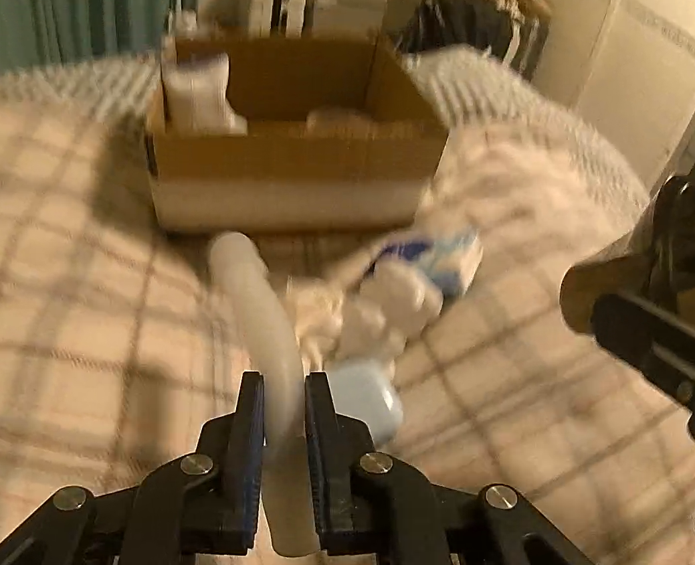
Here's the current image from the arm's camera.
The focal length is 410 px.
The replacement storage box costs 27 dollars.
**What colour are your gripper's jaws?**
black

**Is the cardboard box at (x=296, y=178) nearer the camera than the pale blue case at (x=366, y=401), or is it the reverse?**
pale blue case

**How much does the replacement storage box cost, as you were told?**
The replacement storage box costs 27 dollars.

**Please tell me the depth of the long white tube at (x=255, y=297) as seen from the camera. Give it in cm. Just the number.**
13.3

**i need the depth for point (x=136, y=383)
Give it in cm. Just the number.**
16.9

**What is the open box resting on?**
a plaid blanket

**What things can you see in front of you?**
box, white tube, small case, crumpled packet, plaid blanket

